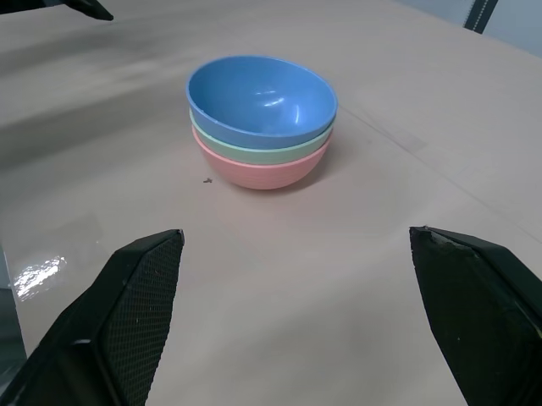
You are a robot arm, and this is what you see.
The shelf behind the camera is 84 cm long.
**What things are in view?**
A stack of bowls on a pale surface, two dark gripper fingers, and parts of dark objects at the top edges.

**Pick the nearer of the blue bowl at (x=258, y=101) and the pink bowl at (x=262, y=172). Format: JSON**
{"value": "pink bowl"}

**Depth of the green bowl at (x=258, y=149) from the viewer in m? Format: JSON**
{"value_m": 0.262}

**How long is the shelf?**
The shelf is 84 cm long.

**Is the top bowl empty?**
Yes, there is nothing inside the top bowl.

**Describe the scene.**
Three nested bowls sit on a pale, slightly shiny surface, with blue on top, light green in the middle and pink at the bottom. Two black gripper fingers reach in from the lower corners, and the surface between them is empty.

